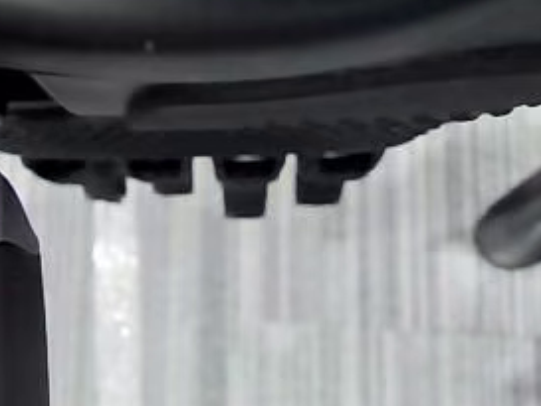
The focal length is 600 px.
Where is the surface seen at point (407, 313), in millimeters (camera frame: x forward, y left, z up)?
(617, -129, -109)

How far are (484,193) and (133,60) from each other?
0.609 meters

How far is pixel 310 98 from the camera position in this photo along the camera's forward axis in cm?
7.1

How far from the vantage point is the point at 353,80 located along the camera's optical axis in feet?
0.220

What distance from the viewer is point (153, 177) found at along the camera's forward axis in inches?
4.11

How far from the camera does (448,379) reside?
608 mm

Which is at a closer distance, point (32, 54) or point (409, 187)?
point (32, 54)

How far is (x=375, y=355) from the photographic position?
2.009 feet

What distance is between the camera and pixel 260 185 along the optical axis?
114mm

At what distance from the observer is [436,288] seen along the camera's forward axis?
61.9 centimetres

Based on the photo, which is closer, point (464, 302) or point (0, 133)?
point (0, 133)

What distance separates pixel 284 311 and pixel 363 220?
0.121 m

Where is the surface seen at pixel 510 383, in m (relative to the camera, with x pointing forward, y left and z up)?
(0.607, -0.218, -0.169)

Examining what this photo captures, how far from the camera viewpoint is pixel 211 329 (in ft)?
2.027

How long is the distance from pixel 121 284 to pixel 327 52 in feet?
1.960

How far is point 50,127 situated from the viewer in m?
0.073

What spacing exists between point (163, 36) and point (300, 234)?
57.9 cm

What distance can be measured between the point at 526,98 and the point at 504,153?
585mm

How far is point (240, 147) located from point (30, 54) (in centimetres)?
3.9

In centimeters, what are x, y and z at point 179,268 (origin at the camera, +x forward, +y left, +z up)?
(62.7, 9.6, -7.0)
